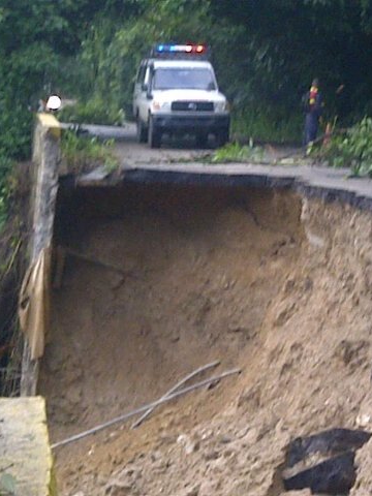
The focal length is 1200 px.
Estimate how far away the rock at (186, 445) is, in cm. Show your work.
Opposite edges: (180, 434), (194, 452)
True size ≈ 24.5 cm
Size in pixels = √((194 − 180)² + (452 − 434)²) = 23 px
Distance from the camera = focal length × true size ÷ size in pixels = 1200 × 24.5 ÷ 23 = 1278.3 cm
